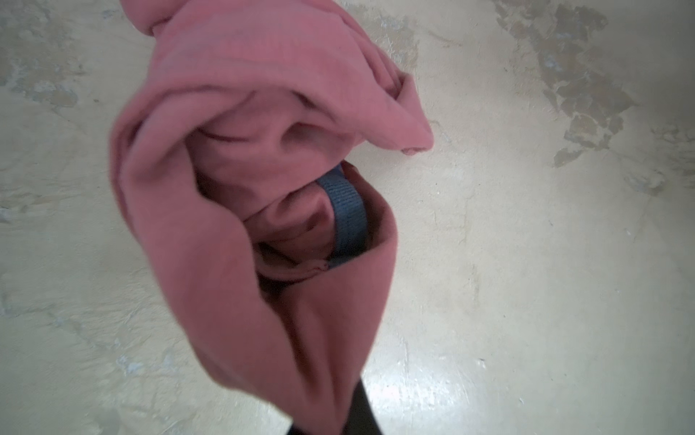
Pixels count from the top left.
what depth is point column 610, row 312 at 0.213 metres
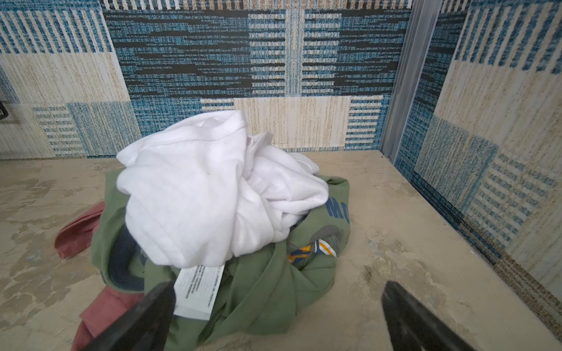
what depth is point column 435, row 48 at 0.385 metres
